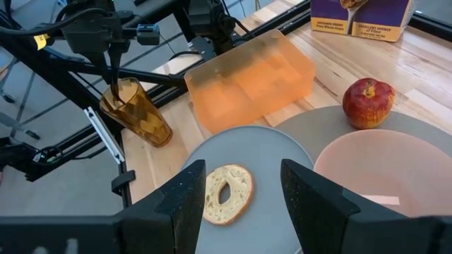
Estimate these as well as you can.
Between the red apple and the image centre, which has the larger pixel x-coordinate, the centre or the object? -> The object
If the gripper moved sideways into the red apple, which side of the gripper, left or right, would trail behind the contact, as the camera sees it? -> Left
